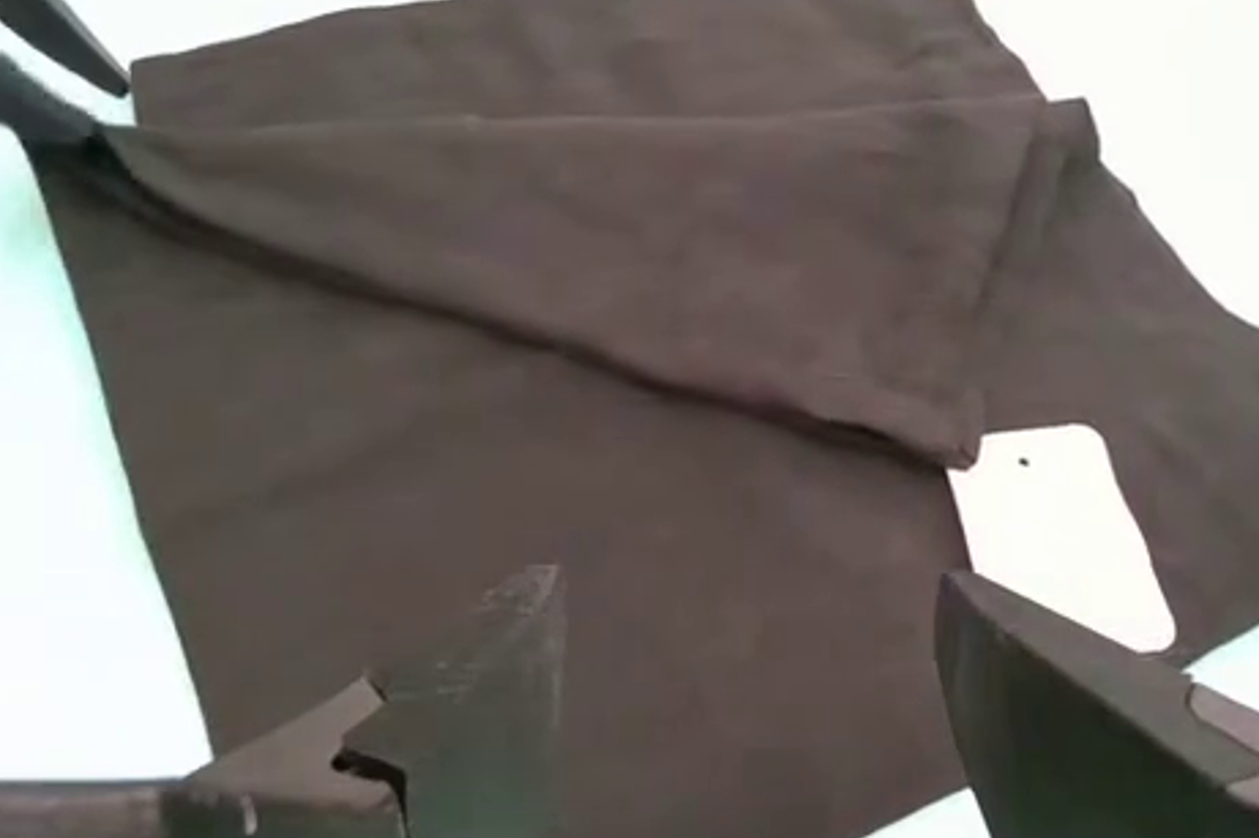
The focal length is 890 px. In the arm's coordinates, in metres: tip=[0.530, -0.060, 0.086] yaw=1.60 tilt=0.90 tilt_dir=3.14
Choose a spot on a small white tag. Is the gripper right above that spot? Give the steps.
Small white tag: at (1061, 530)
Spot straight below the gripper: (701, 734)
Error right in the picture ≈ 0.078 m
Error up in the picture ≈ 0.045 m
Picture right, in the arm's axes = (cos(yaw), sin(yaw)) = (cos(1.60), sin(1.60)) = (-0.029, 1.000)
Picture up, in the arm's axes = (-sin(yaw), cos(yaw)) = (-1.000, -0.029)
Move = error right × picture right + error up × picture up = 0.078 × (-0.029, 1.000) + 0.045 × (-1.000, -0.029) = (-0.047, 0.077) m
Target = tip + move = (0.530, -0.060) + (-0.047, 0.077) = (0.483, 0.017) m
Length of the move = √((-0.047)² + 0.077²) = 0.090 m
Lined up (within 0.02 m)? 0.090 ≥ 0.02, so no
